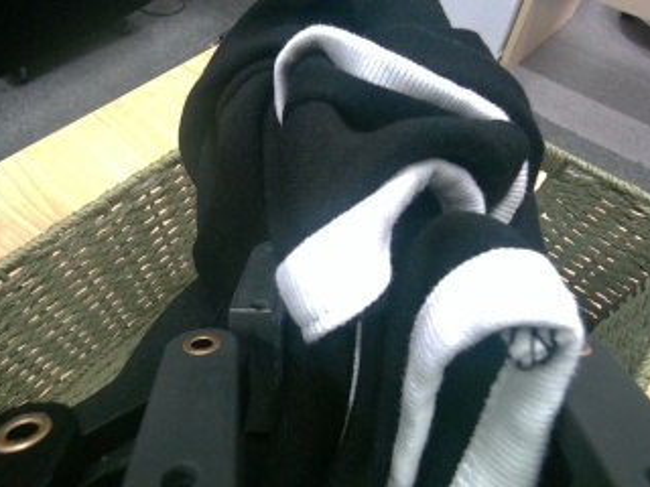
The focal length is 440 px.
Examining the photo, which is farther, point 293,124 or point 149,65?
point 149,65

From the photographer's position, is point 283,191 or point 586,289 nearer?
point 283,191

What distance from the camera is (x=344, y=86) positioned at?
0.08m

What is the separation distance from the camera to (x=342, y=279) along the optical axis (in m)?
0.07

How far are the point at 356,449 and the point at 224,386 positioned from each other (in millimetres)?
31

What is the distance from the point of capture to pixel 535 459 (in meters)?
0.06

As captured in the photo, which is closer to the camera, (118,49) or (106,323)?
(106,323)

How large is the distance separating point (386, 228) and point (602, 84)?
1803 mm

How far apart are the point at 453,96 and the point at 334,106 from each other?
0.92 inches

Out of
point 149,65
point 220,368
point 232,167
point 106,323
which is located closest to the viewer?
point 220,368

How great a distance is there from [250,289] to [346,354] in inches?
0.85

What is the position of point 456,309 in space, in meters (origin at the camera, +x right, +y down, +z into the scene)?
(0.017, 0.009, 0.057)

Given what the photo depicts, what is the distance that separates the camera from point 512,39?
137.7 cm

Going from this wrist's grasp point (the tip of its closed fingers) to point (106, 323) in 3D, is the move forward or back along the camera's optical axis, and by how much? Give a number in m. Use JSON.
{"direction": "forward", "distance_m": 0.175}

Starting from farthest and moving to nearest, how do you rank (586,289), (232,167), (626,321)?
(586,289) > (626,321) > (232,167)

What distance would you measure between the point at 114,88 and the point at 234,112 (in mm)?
1540

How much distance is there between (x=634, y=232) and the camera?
0.883 feet

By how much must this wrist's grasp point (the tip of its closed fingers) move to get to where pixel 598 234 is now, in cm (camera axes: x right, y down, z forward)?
(17.0, -1.4, 17.4)

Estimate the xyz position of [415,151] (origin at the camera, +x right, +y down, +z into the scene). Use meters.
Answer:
(0.015, -0.016, 0.075)

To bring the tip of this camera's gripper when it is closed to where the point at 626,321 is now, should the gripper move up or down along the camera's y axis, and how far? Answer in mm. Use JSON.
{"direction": "down", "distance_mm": 37}

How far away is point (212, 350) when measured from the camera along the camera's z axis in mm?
70

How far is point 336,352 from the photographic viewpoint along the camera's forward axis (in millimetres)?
78

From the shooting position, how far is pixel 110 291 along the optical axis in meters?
0.27

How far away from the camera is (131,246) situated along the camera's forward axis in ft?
0.86

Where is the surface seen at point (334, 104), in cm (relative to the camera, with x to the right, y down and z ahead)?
(0.2, -2.6, 8.3)

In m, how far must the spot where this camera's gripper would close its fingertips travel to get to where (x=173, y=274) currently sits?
0.23

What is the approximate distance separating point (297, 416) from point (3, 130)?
5.148 feet
